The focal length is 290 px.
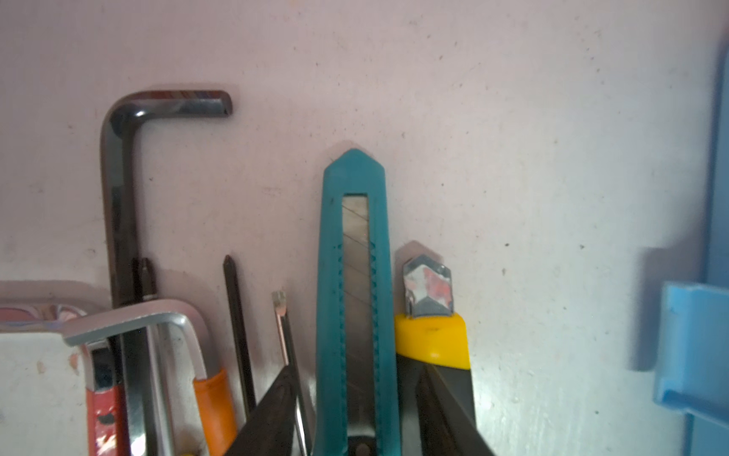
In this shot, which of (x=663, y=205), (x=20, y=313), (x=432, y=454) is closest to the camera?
(x=432, y=454)

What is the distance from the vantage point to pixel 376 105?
4.45 inches

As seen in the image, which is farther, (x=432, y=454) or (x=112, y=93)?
(x=112, y=93)

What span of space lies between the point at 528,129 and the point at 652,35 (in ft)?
0.216

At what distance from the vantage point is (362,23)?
4.35 inches

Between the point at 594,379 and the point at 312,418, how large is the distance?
0.125 m

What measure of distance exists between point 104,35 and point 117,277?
0.084 m

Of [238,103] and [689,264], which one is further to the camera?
[689,264]

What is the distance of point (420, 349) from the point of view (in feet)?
0.355

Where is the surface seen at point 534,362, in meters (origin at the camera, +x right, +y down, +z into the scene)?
(0.074, 0.055, 0.127)

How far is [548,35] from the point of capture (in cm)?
11.8

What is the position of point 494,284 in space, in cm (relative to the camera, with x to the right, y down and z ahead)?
(5.5, 2.2, 12.3)

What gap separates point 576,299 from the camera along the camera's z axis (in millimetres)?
127

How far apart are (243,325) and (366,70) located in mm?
106

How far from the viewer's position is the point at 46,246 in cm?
10.4

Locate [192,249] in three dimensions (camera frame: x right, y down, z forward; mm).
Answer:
(-68, 8, 110)

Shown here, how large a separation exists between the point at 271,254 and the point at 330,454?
2.68 inches

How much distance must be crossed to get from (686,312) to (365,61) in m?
0.156

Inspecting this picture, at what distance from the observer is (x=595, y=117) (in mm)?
123

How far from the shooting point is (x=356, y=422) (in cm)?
9.9

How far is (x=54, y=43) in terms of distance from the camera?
100 millimetres

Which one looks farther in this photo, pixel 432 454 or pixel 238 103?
pixel 238 103

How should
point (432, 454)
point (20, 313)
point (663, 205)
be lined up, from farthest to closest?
point (663, 205)
point (20, 313)
point (432, 454)
